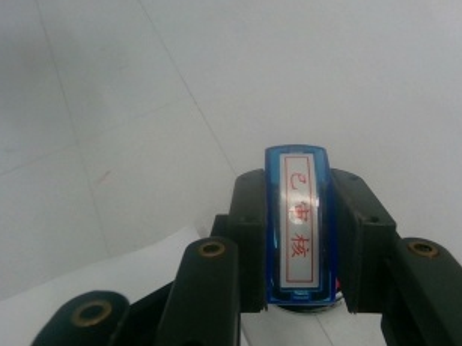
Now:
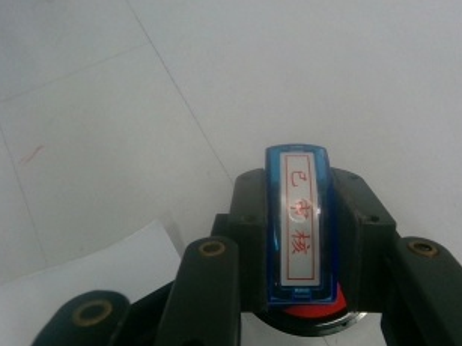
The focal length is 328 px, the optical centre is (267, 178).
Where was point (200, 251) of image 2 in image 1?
on the gripper
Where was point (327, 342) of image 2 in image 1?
[322, 326]
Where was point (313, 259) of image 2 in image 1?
moved
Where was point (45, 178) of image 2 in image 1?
[111, 194]
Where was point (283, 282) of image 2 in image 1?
moved
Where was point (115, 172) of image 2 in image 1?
[161, 190]
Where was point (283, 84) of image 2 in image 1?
[292, 124]
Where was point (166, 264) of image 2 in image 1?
hidden
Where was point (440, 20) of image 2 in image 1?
[422, 70]
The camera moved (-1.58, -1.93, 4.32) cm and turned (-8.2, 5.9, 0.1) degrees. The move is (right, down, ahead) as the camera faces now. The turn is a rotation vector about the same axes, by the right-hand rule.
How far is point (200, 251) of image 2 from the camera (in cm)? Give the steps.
Same point in image 1: it moves with the camera, so can't triangulate
Estimated depth ≈ 6.9 cm
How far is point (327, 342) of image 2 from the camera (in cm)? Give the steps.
Same point in image 1: (322, 326)
Lens distortion: small
Corrected for the turn = (322, 326) rotated by (8.2, -5.9, -0.1) degrees = (286, 271)
Parallax in y = 271 − 342 = -71 px
Pixels from centre = 271 − 178 = 93 px
Depth = (focal length × move down − pixels from centre × move ahead) / parallax = (328 × (-1.93) − 93 × 4.32) / (-71) = (-633.04 − 401.76) / (-71) = -1034.8 / (-71) = 14.6 cm
